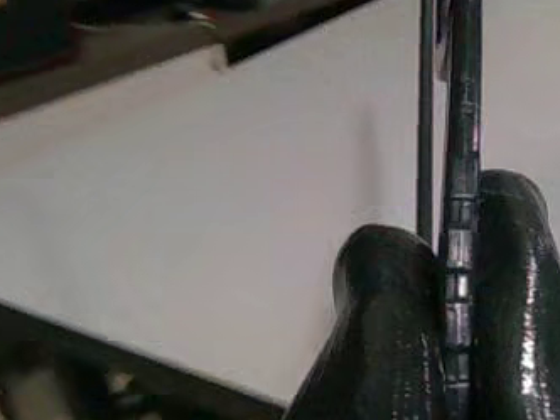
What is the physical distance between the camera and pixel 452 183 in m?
0.08

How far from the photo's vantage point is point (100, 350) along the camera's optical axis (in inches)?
11.44

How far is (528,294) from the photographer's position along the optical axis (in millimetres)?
68

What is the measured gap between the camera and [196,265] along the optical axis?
32.2 cm

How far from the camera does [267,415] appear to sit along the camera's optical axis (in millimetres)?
240

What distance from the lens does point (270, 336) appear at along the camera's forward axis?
0.27 metres

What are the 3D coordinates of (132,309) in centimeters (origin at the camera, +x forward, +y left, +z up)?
(29.8, 6.0, -4.1)

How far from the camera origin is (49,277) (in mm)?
335

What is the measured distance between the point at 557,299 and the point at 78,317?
0.26 meters

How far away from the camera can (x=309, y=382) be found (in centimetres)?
7.1

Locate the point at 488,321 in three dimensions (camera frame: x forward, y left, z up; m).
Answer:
(0.069, -0.021, -0.011)

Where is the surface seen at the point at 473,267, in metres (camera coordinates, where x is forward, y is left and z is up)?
(0.076, -0.022, -0.007)

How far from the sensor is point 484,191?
86 mm
